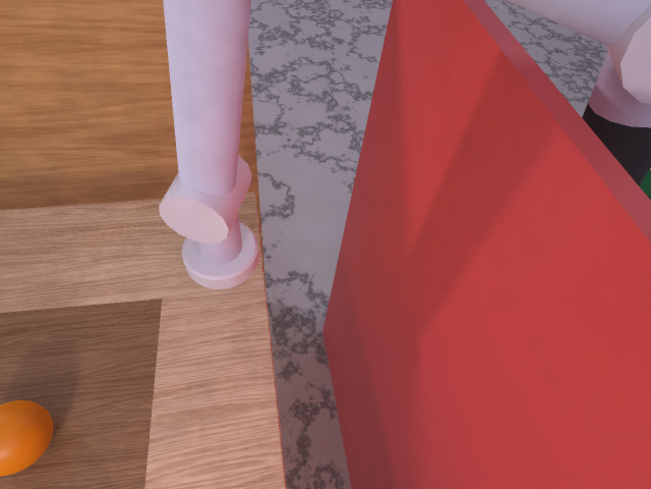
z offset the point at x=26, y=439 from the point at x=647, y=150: 9.5 centimeters
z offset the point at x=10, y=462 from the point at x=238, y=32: 9.5 centimeters
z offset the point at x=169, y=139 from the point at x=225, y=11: 45.3 centimeters
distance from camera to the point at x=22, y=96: 62.8 centimeters
